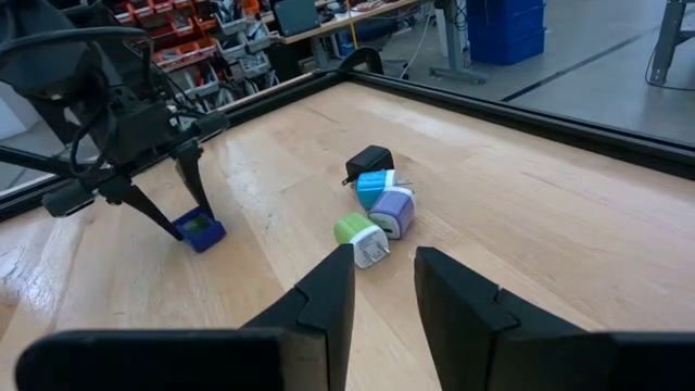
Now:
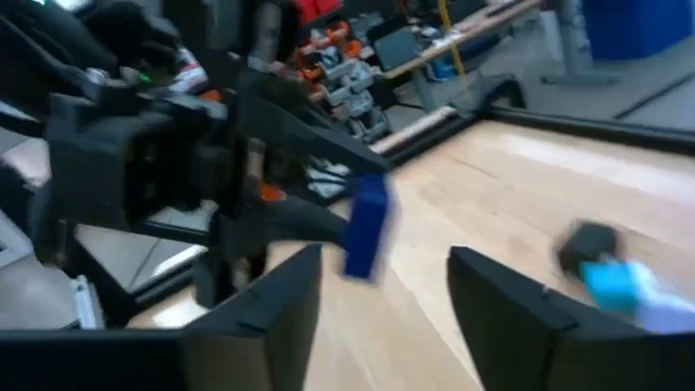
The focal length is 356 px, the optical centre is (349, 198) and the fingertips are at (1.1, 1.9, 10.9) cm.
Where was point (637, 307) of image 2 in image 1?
[379, 196]
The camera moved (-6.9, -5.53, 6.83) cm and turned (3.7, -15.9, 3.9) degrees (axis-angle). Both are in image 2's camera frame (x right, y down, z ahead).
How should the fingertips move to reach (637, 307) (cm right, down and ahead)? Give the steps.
Match in image 1: (379, 196)
Lens distortion: small
Without the rotation = (379, 196) rotated by (-3.7, 15.9, -3.9) degrees = (484, 214)
Disparity in x = 484 - 637 = -153 px
Pixels from centre = 484 - 349 = 135 px
Depth = (focal length × move right - pixels from centre × move ahead) / disparity = (356 × (-6.9) - 135 × 6.83) / (-153) = (-2456.4 - 922.05) / (-153) = -3378.45 / (-153) = 22.1 cm
Right of the camera ≈ 18.1 cm
Down from the camera ≈ 6.9 cm
From the fingertips = (right, down, depth) - fingertips = (18.1, 6.9, 22.1) - (1.1, 1.9, 10.9) = (17.0, 5.0, 11.2) cm
Would the fingertips close on that exact spot? no
